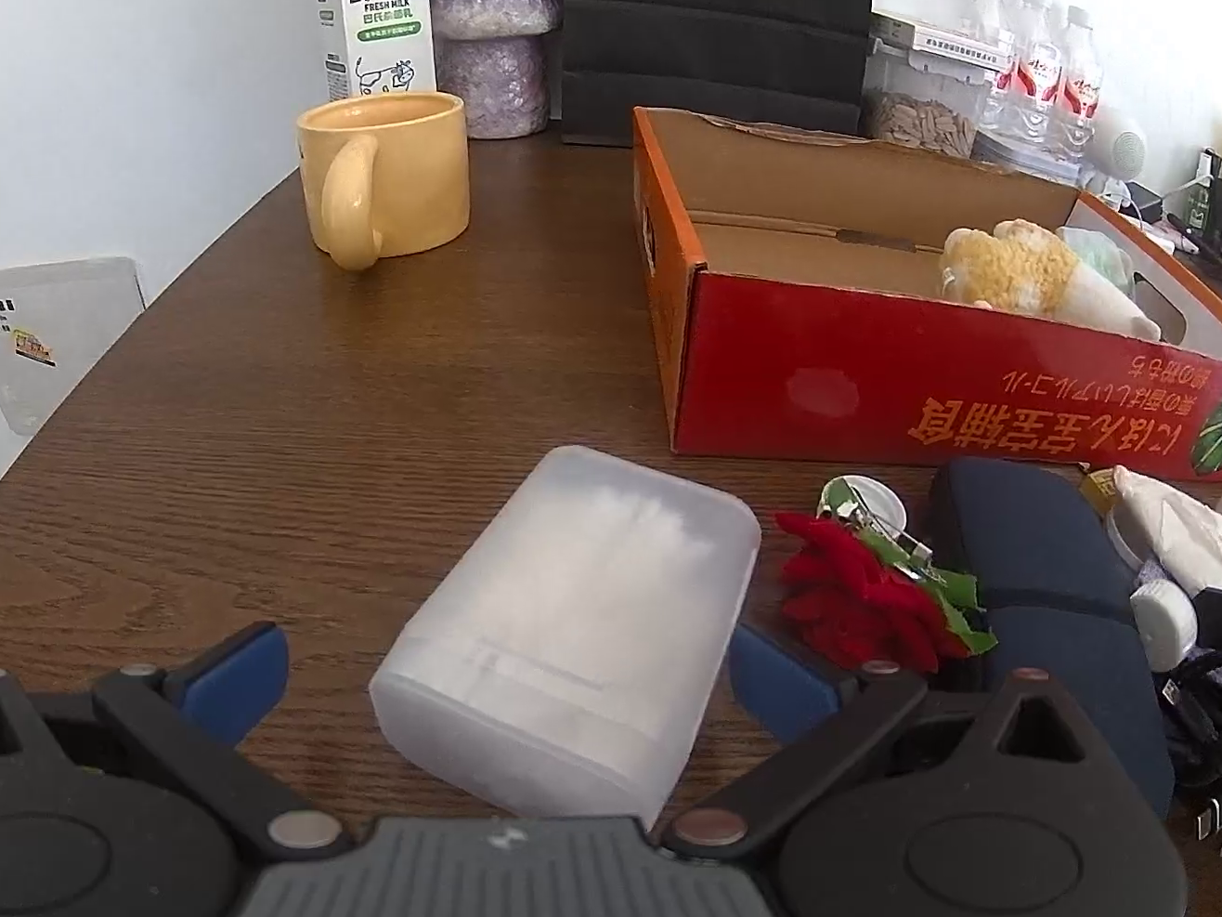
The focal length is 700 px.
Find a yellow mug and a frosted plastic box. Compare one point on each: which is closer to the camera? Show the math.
Yellow mug: at (382, 160), depth ≈ 32.6 cm
Frosted plastic box: at (552, 680), depth ≈ 12.7 cm
Compare the depths: 12.7 < 32.6
Answer: frosted plastic box
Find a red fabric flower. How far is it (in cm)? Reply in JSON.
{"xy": [856, 609], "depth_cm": 14.6}
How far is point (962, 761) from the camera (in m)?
0.063
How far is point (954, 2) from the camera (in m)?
0.473
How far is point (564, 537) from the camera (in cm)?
15.6
